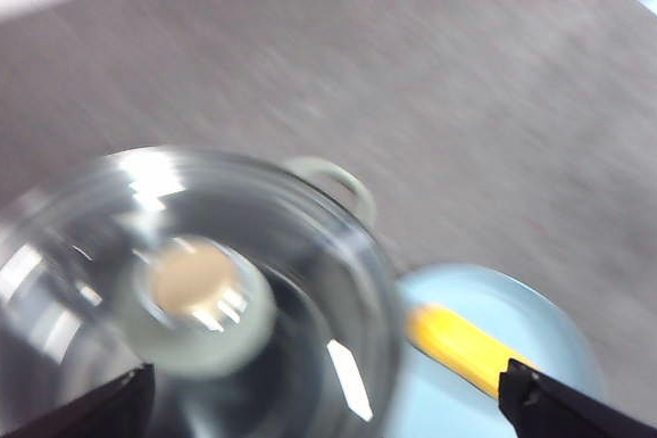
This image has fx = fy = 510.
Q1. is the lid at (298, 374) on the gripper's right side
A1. no

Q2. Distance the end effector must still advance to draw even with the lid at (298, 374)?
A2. Something like 0.203 metres.

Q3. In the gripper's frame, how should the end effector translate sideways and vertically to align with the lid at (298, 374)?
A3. It's 0.023 metres to the left and 0.124 metres down in the gripper's frame.

